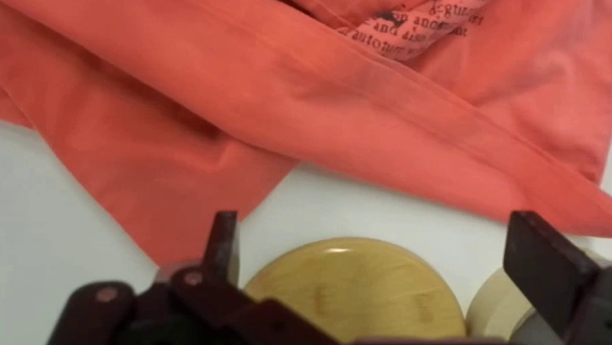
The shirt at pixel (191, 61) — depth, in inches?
9.6 inches.
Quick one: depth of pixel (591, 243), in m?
0.344 metres.
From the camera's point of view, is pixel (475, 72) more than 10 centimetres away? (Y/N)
Y.
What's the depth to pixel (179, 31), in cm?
24.3 centimetres.
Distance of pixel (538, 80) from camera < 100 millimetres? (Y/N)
N.
